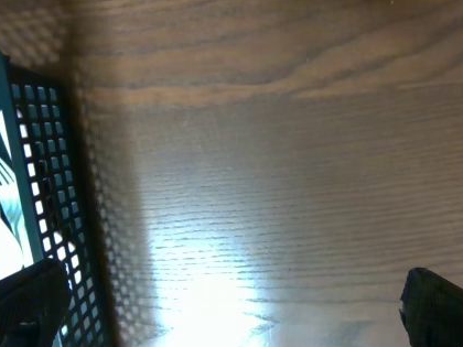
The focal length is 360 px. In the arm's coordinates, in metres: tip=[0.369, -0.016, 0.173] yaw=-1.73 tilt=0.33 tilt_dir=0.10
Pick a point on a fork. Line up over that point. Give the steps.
Fork: pixel (9, 196)
Going straight down, the gripper lands at: (254, 179)
Error right in the image ≈ -0.198 m
Error up in the image ≈ -0.017 m
Image right, in the arm's axes = (cos(yaw), sin(yaw)) = (cos(-1.73), sin(-1.73)) = (-0.159, -0.987)
Image up, in the arm's axes = (-sin(yaw), cos(yaw)) = (0.987, -0.159)
Move = error right * image right + error up * image up = -0.198 * (-0.159, -0.987) + (-0.017) * (0.987, -0.159) = (0.015, 0.198) m
New position = tip + move = (0.369, -0.016) + (0.015, 0.198) = (0.384, 0.182) m
Distance to move = sqrt(0.015^2 + 0.198^2) = 0.199 m
Lined up to begin with (within 0.02 m)? 0.199 >= 0.02, so no
